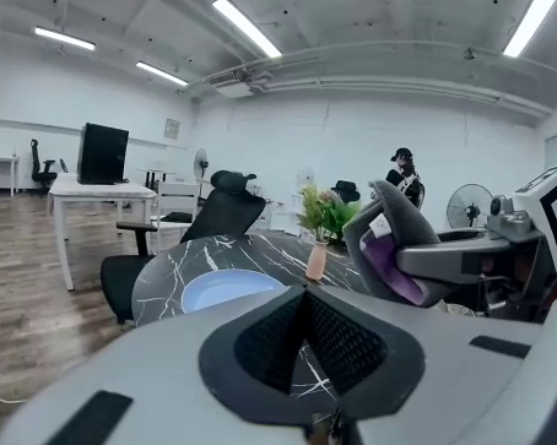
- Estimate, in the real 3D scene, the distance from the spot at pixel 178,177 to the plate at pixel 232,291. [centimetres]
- ~538 cm
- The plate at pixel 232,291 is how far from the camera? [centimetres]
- Somewhere near 48 cm.
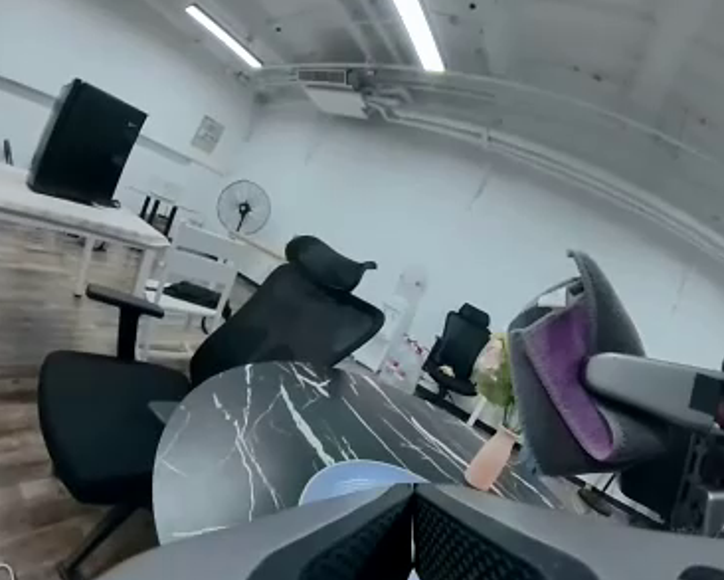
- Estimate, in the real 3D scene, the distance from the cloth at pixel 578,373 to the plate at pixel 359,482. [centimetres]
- ~32 cm
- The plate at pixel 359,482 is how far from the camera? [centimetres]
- Somewhere near 35 cm.
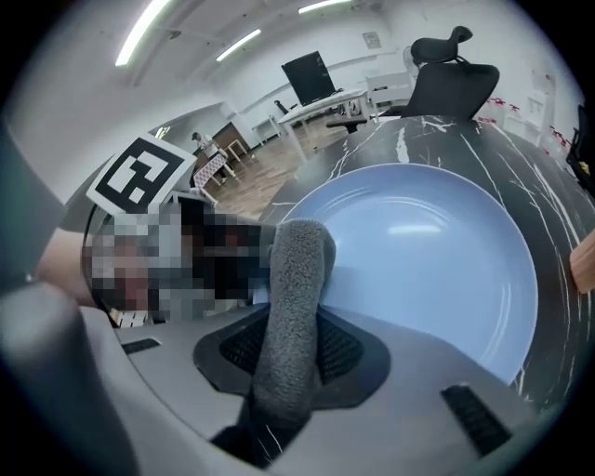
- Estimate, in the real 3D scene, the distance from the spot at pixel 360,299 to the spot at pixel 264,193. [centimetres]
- ~213 cm
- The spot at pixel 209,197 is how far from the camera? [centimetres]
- Somewhere near 280 cm.
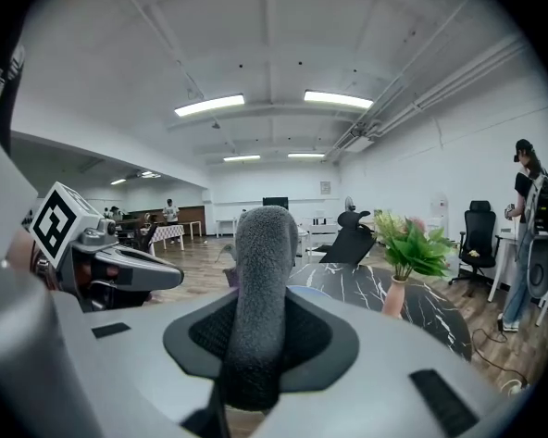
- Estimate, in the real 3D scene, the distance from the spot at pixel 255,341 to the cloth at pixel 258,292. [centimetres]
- ~3 cm
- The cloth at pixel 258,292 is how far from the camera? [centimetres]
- Somewhere near 8 cm.
